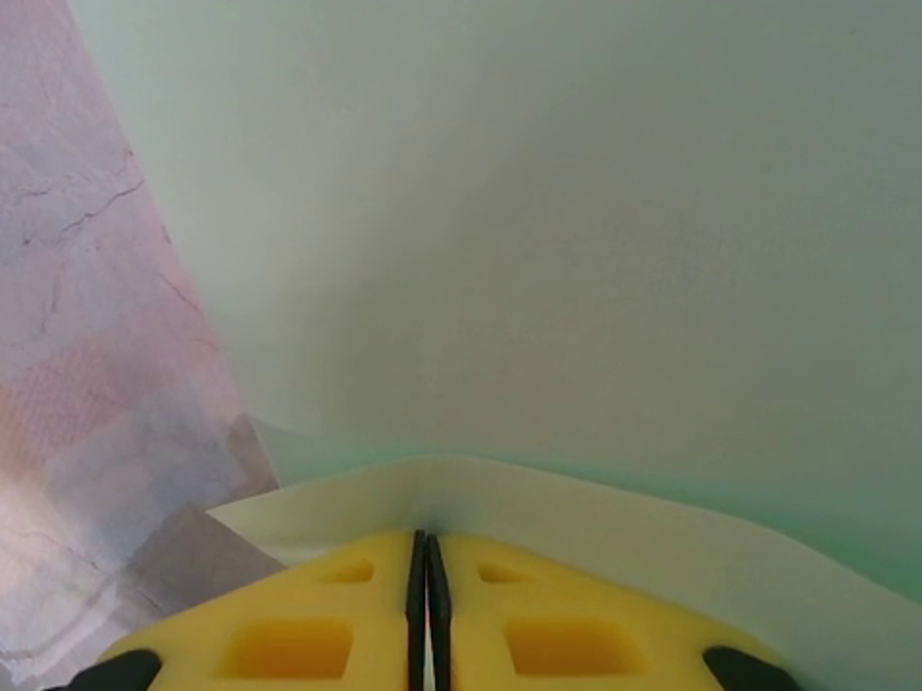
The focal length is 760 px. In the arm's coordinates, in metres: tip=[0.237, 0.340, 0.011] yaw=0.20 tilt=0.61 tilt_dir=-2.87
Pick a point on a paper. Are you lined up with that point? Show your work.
Paper: pixel (901, 674)
Going straight down, the gripper lands at: (436, 558)
Error right in the image ≈ 0.045 m
Error up in the image ≈ 0.022 m, after correcting for the viewing angle (in raw pixels, the point is below the landing spot)
Image right, in the arm's axes = (cos(yaw), sin(yaw)) = (cos(0.20), sin(0.20)) = (0.980, 0.199)
Image up, in the arm's axes = (-sin(yaw), cos(yaw)) = (-0.199, 0.980)
Move = error right * image right + error up * image up = 0.045 * (0.980, 0.199) + 0.022 * (-0.199, 0.980) = (0.040, 0.031) m
Target = tip + move = (0.237, 0.340) + (0.040, 0.031) = (0.277, 0.371) m
Length of the move = sqrt(0.040^2 + 0.031^2) = 0.051 m
Lined up (within 0.02 m)? 0.051 >= 0.02, so no
